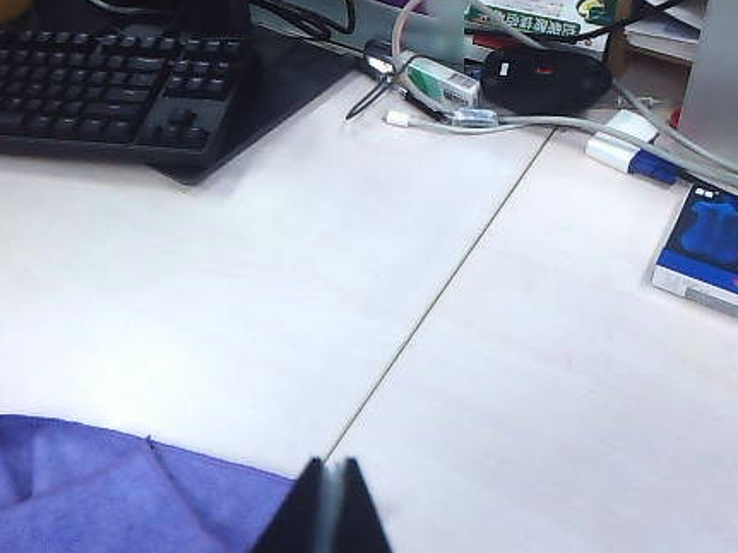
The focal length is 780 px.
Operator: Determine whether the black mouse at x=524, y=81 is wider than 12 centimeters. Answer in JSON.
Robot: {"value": false}
